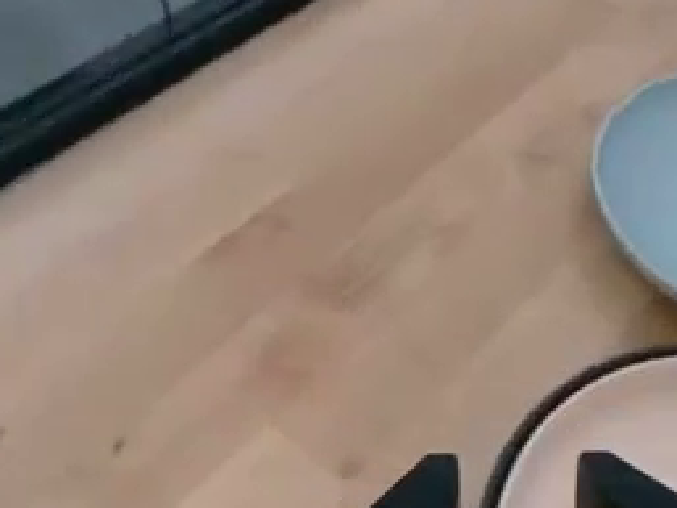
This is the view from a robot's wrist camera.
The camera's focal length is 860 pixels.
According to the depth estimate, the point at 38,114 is 0.486 m from the camera.
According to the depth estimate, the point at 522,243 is 0.432 m from the camera.
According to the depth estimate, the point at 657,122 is 0.465 m from the camera.
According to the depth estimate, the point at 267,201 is 0.459 m from the camera.
